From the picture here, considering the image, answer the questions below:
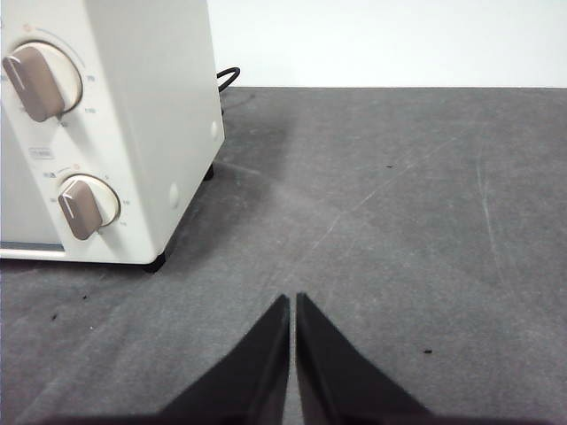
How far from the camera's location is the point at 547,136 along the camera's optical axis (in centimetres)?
50.1

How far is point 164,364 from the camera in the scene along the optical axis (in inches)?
9.48

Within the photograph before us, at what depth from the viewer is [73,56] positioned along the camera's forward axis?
198 mm

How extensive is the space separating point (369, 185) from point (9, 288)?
0.324 metres

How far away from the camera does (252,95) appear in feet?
2.174

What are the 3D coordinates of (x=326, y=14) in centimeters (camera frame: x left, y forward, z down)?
(-5.5, 61.9, -30.4)

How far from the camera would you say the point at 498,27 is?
1.993 feet

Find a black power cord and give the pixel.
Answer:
(228, 77)

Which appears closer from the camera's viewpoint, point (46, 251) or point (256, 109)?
point (46, 251)

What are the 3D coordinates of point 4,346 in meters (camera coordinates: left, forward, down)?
(0.181, 0.252, 0.086)

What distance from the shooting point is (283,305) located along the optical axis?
4.39 inches

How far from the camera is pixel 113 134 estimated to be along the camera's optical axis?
0.724 feet

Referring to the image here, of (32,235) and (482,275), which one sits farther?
(482,275)

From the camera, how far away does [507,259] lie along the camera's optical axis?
1.026 ft

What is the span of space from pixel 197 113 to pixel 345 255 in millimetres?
174

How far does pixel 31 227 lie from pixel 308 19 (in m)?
0.513

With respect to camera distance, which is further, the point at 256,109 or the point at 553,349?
the point at 256,109

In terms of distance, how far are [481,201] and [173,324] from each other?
0.297m
